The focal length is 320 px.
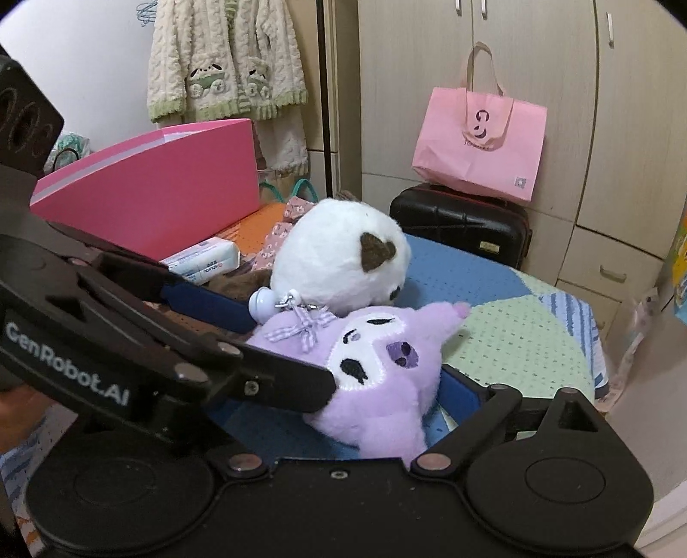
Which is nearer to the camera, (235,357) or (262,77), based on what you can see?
(235,357)

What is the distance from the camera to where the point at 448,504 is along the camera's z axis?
4.3 centimetres

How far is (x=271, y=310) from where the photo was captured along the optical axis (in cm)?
16.9

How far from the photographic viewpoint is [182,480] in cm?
4.7

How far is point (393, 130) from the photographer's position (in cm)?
86.0

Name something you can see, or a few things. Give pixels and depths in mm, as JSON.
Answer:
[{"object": "patchwork table", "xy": [528, 339], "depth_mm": 186}, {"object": "white plush", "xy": [339, 253], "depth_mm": 155}]

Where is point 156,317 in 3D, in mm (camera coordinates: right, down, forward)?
(-47, 5, 73)

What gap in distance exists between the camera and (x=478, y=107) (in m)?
0.631

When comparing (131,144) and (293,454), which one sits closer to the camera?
(293,454)

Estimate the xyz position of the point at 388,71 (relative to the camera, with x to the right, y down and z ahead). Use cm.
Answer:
(14.9, -66.6, 75.4)

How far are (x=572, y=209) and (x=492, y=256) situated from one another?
1.061 ft

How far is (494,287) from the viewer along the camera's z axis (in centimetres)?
23.2

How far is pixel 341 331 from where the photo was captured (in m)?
0.137

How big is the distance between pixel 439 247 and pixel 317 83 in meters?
1.035

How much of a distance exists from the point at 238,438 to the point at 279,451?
0.022m

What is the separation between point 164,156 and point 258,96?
0.882 metres

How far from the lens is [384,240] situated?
0.521ft

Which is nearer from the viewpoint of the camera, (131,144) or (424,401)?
(424,401)
